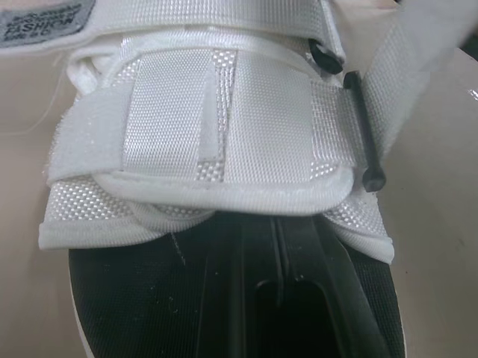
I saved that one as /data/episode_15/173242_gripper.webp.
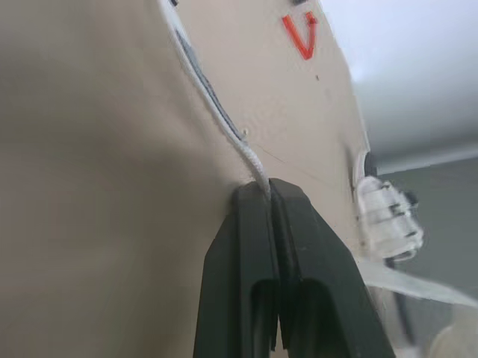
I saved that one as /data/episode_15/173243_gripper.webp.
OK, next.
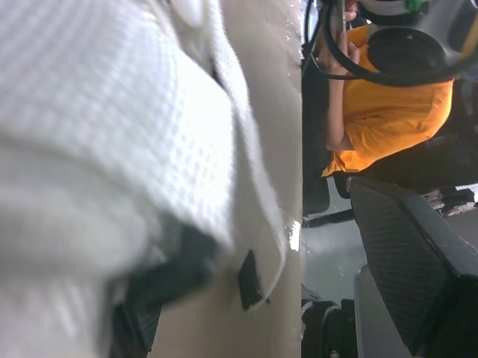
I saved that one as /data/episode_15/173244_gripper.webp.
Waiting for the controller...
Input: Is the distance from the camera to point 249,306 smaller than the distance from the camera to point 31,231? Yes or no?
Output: no
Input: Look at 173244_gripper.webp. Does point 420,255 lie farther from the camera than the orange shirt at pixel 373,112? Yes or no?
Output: no
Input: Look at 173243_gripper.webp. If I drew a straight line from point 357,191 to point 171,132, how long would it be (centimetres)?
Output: Approximately 35.9 cm.
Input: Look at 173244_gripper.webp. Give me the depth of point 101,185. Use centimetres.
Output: Point 101,185 sits about 9.5 cm away.
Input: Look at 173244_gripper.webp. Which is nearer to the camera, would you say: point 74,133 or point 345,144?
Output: Should be point 74,133.
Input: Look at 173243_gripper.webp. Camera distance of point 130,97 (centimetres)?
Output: Close to 8.8 cm.
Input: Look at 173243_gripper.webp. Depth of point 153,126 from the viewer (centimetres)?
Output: 9.0 cm from the camera.
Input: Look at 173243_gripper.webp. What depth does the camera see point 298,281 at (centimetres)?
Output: Its depth is about 5.7 cm.
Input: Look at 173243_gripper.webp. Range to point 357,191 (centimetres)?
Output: Around 40.2 cm.
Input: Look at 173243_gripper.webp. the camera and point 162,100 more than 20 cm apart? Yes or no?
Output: no
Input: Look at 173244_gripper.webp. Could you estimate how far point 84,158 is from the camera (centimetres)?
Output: Close to 9.3 cm.
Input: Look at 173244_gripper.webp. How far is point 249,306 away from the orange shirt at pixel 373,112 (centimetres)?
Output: It comes to 99.2 cm.
